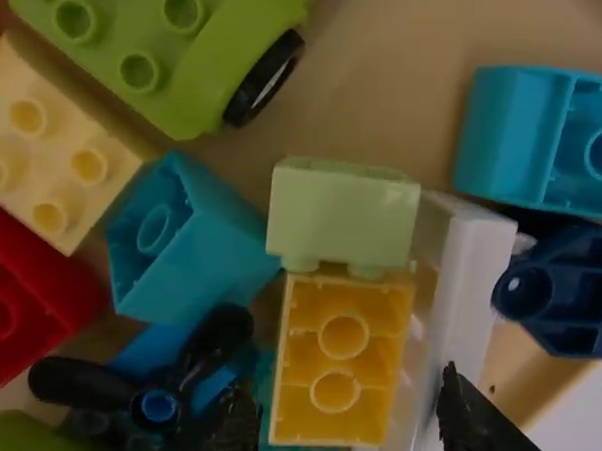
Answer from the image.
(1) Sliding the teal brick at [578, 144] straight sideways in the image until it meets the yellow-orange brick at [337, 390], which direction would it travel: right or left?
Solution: left
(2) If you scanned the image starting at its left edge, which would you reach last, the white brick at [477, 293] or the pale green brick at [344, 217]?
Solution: the white brick
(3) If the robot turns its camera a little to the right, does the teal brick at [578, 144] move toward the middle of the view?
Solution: yes
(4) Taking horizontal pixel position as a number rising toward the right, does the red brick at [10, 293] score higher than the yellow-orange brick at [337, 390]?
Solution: no
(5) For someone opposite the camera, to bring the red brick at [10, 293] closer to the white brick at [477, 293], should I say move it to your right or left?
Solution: left
